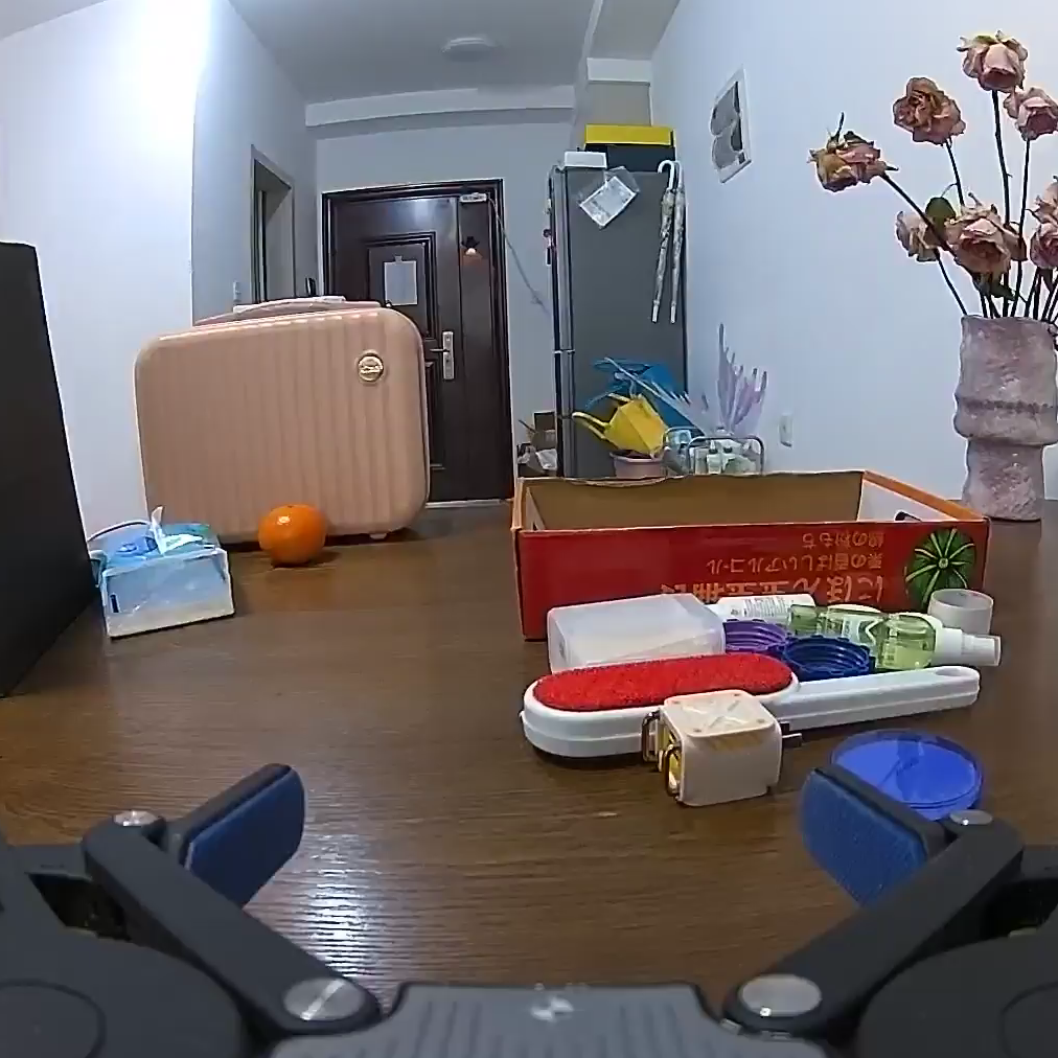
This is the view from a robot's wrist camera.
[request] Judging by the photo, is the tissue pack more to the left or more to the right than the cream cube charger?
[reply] left
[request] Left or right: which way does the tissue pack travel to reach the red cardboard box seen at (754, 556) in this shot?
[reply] right
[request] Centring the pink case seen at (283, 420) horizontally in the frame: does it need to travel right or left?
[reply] right
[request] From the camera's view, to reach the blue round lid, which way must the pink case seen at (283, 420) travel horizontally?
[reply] right
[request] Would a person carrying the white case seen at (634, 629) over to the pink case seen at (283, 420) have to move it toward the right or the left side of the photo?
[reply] left
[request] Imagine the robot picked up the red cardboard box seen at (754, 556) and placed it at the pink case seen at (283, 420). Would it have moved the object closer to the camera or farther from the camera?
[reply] farther
